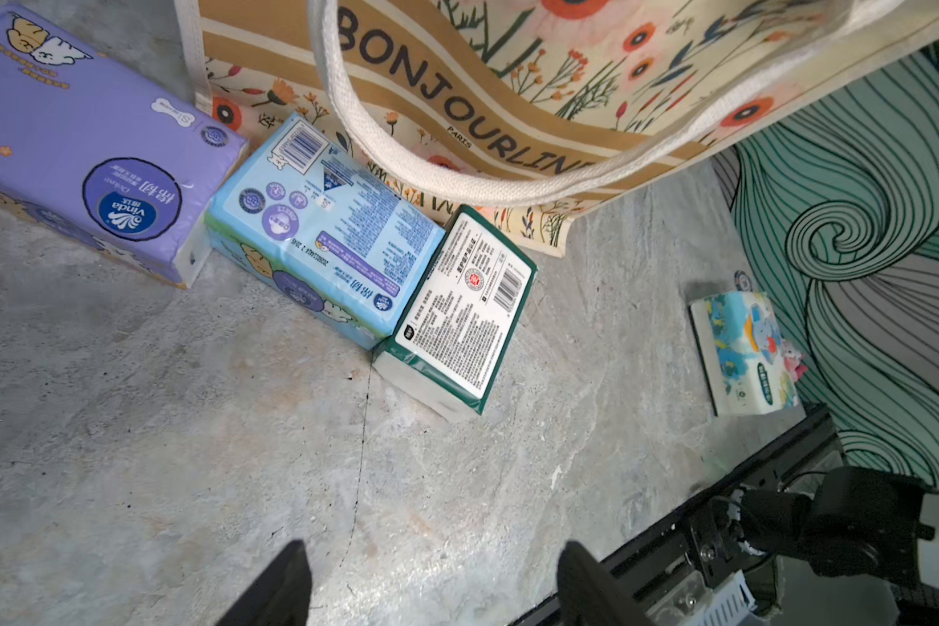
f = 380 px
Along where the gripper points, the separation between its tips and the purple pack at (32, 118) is 17.4 cm.
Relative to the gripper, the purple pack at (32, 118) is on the left.
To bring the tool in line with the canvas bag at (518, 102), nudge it right.
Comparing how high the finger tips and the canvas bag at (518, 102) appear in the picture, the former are lower.
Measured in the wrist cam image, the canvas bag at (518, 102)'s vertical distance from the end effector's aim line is 10.1 cm up.
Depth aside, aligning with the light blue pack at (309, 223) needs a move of 8.3 cm to the left and 3.5 cm up.
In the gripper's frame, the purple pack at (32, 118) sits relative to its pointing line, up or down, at 9.3 cm up.
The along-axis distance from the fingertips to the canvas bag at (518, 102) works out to 20.1 cm.
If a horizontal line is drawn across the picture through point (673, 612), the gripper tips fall above it.
